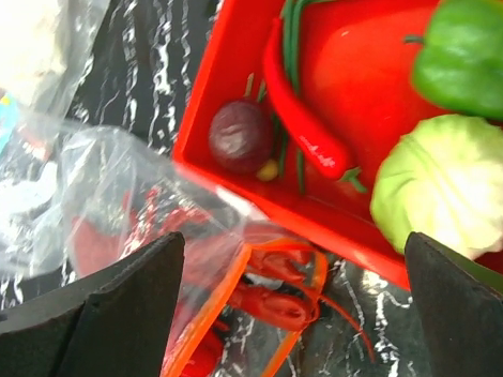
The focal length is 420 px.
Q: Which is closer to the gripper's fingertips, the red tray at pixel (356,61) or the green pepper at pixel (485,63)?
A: the green pepper
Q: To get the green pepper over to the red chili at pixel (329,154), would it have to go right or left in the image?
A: left
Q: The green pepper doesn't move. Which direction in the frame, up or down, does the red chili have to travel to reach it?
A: up
